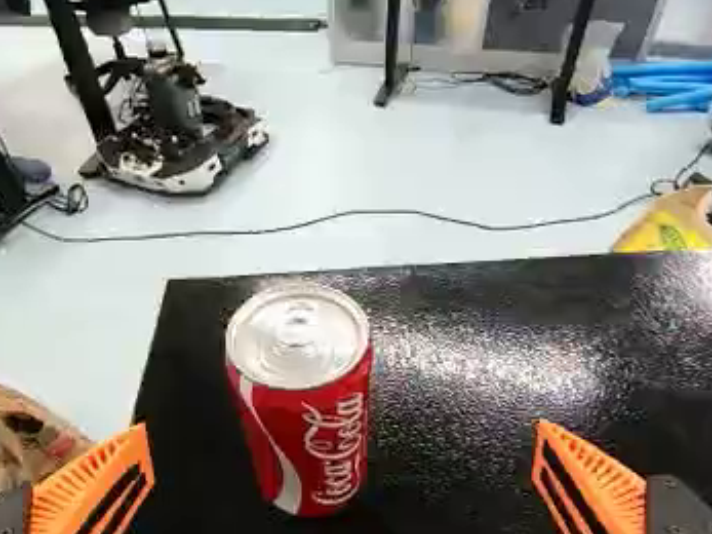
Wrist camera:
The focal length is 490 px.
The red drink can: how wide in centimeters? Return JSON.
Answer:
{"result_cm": 5.1}
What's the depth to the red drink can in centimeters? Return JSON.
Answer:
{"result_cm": 19.0}
